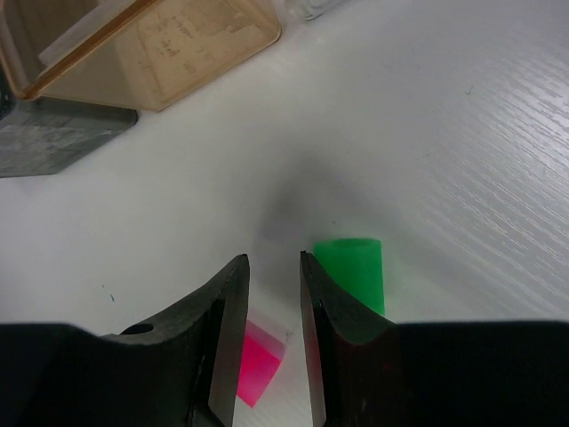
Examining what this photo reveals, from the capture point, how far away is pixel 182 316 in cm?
8.3

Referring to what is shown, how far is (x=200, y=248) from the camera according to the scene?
0.563 ft

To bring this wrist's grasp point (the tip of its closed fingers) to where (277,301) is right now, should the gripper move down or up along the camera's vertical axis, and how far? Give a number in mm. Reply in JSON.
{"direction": "down", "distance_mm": 20}

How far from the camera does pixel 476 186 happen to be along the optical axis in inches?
4.99

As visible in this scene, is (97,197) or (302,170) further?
(97,197)

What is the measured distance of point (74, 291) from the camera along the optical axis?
20.7 centimetres

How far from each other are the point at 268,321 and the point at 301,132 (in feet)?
0.286

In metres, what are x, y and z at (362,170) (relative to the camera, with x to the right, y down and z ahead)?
(0.030, -0.018, 0.140)

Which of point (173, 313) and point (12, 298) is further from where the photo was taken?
point (12, 298)

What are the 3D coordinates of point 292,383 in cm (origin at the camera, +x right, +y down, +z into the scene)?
(0.3, 7.9, 16.5)

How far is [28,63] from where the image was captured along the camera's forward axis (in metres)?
0.116

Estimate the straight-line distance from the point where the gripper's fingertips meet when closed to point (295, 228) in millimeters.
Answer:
17

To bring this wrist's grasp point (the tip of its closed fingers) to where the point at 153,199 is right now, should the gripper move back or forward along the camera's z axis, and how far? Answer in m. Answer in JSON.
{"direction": "forward", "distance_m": 0.028}

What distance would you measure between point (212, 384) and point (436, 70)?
0.124 meters

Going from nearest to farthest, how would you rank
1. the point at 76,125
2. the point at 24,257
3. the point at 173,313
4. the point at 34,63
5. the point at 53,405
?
the point at 53,405 < the point at 173,313 < the point at 34,63 < the point at 76,125 < the point at 24,257

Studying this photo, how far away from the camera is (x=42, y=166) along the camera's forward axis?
6.96 inches

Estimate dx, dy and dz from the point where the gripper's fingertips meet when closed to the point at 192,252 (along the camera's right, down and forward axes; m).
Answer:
(-0.041, -0.001, 0.025)

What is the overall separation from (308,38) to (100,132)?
0.104 m

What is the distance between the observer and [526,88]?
118 millimetres

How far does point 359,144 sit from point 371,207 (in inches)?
1.00

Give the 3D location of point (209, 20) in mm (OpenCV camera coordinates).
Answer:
(-24, -61, 109)

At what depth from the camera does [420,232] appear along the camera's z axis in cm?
13.6

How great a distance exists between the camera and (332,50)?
0.452 feet

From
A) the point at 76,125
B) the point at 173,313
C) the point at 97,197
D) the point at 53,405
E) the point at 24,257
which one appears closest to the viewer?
the point at 53,405

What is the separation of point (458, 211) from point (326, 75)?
0.240ft

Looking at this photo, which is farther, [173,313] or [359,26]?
[359,26]
